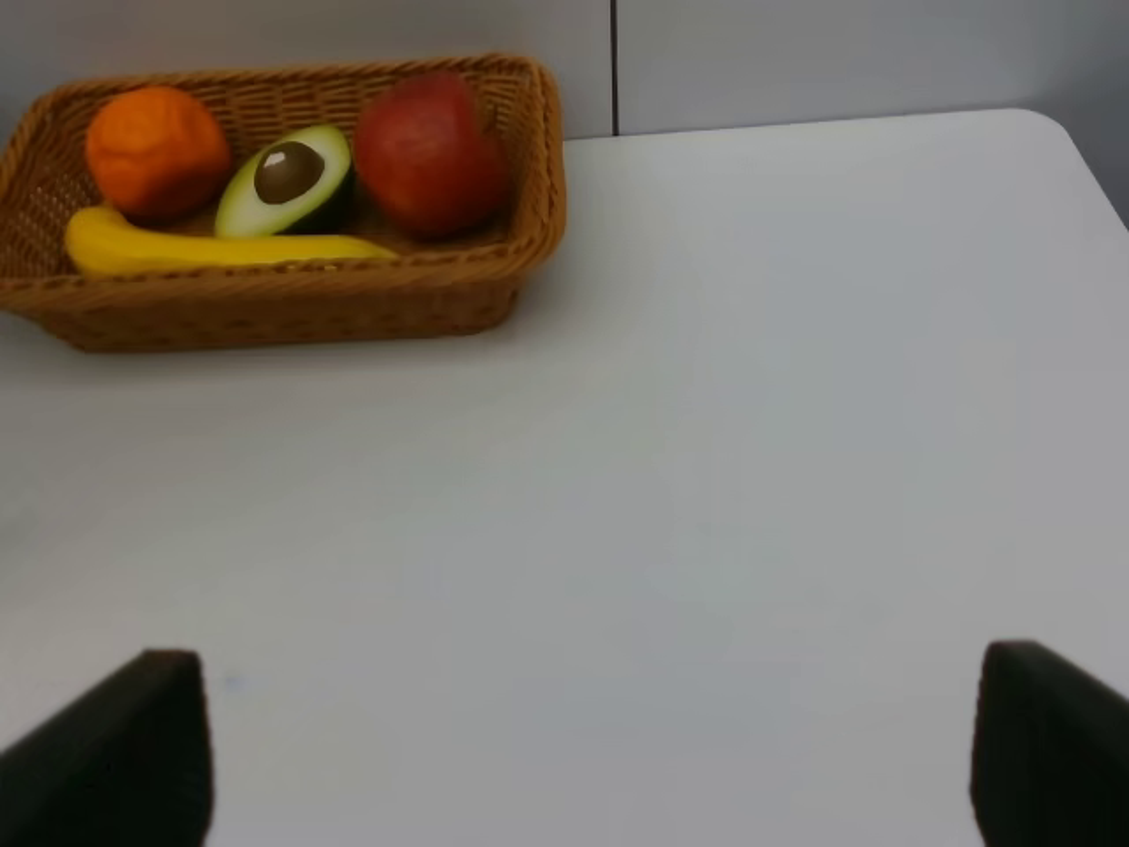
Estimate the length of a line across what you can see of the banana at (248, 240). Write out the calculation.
True span ~ 15.8 cm
Edges: (66, 240), (366, 240)
Span in the image = 366 - 66 = 300 px
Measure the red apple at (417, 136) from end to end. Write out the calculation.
True span ~ 8.0 cm
Edges: (390, 88), (468, 226)
Span in the image = sqrt((468 - 390)**2 + (226 - 88)**2) = 159 px
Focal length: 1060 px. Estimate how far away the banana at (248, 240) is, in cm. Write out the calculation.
Depth = focal length * true span / span in the image = 1060 * 15.8 / 300 = 55.8 cm
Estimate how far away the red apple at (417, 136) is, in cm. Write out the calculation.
Depth = focal length * true span / span in the image = 1060 * 8.0 / 159 = 53.3 cm
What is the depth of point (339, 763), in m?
0.39
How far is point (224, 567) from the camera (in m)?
0.45
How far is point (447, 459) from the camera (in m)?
0.49
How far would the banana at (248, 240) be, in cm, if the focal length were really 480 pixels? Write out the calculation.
Depth = focal length * true span / span in the image = 480 * 15.8 / 300 = 25.3 cm
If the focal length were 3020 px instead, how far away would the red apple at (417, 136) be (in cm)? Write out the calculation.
Depth = focal length * true span / span in the image = 3020 * 8.0 / 159 = 151.9 cm
